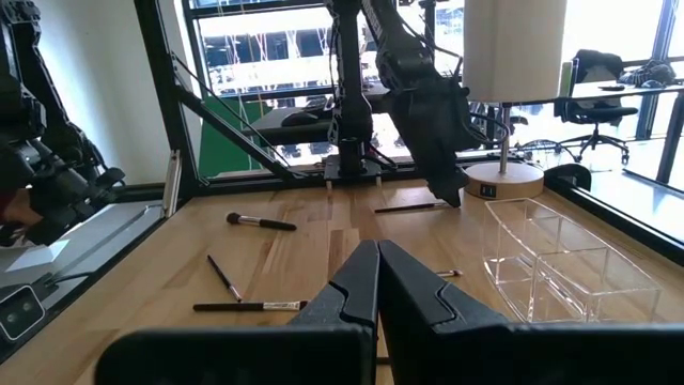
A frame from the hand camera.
[request] What distance separates the white cylinder at (513,48) from the camera?
[reply] 20.4 inches.
[request] Say the depth of the spot at (650,296).
[reply] 13.9 inches.
[request] Between the spot at (650,296) and the white cylinder at (513,48), what's the distance?
[reply] 14.5 inches.
[request] What's the distance from my viewpoint to the spot at (565,301)?
[reply] 14.0 inches.
[request] How long would a straight line from the spot at (313,268) to the spot at (207,31) be?
[reply] 137.9 inches.
[request] Does the spot at (207,31) appear closer to the camera than the spot at (73,257) in this picture? True or false?
[reply] False.
[request] Identify the one closer to the camera: the spot at (198,325) or the spot at (313,268).
[reply] The spot at (198,325).
[request] From this vantage point, how far off is the spot at (217,55)?
[reply] 130.9 inches.
